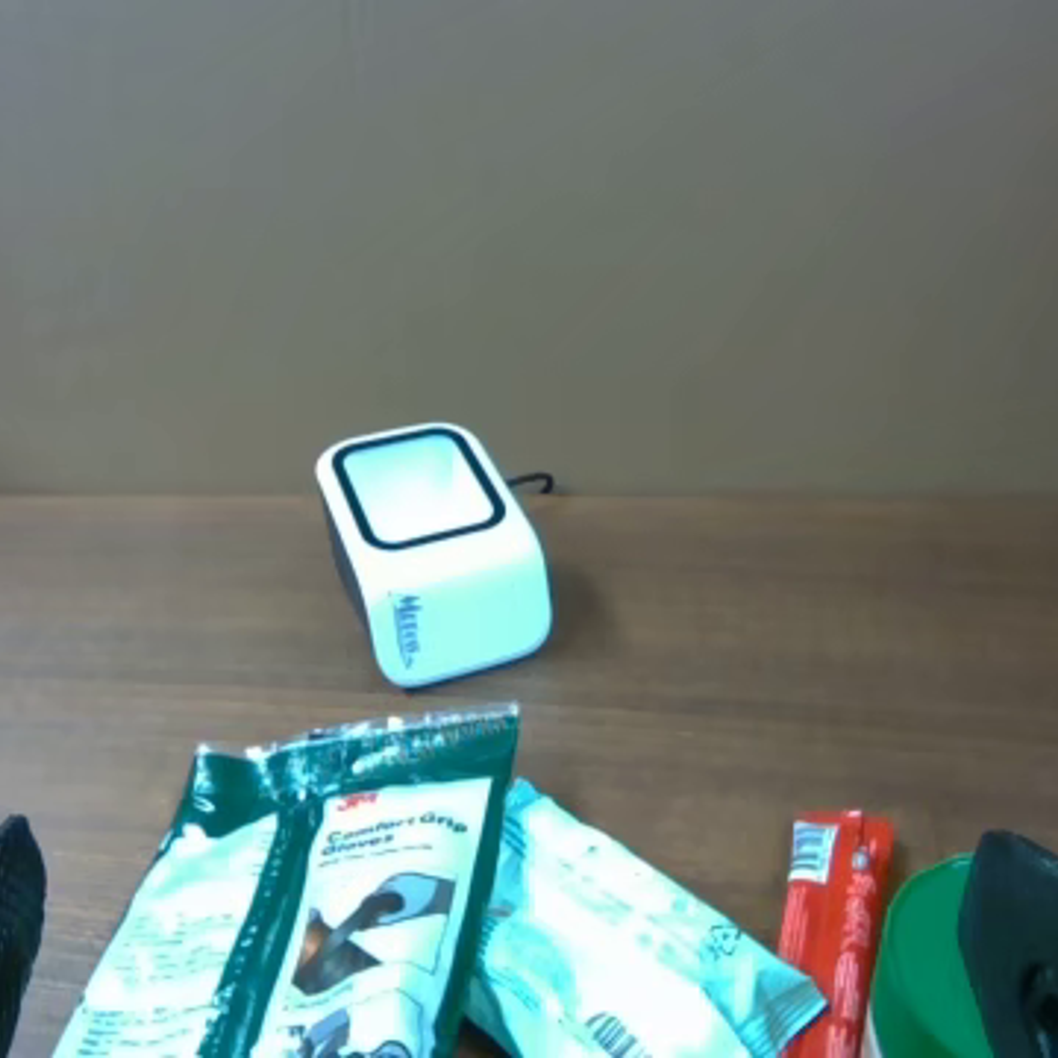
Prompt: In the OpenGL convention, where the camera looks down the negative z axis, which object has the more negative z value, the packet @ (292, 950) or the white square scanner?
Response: The white square scanner

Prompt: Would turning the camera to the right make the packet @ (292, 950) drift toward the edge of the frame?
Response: Yes

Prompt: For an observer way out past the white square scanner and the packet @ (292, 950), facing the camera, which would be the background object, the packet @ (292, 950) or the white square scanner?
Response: The packet

